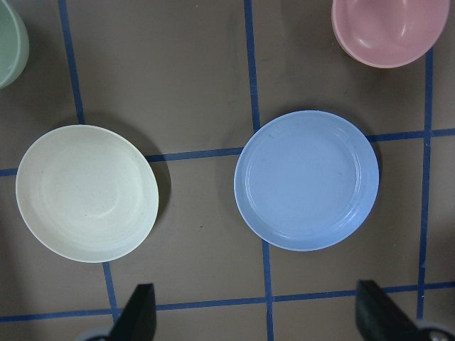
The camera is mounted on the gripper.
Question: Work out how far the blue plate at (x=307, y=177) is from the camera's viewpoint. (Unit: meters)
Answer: ~0.479 meters

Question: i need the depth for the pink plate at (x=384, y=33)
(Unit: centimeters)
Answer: ~43.3 centimeters

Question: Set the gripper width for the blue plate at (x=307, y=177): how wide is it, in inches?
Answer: ~7.9 inches

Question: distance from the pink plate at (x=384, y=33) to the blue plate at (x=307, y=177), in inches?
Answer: ~8.5 inches

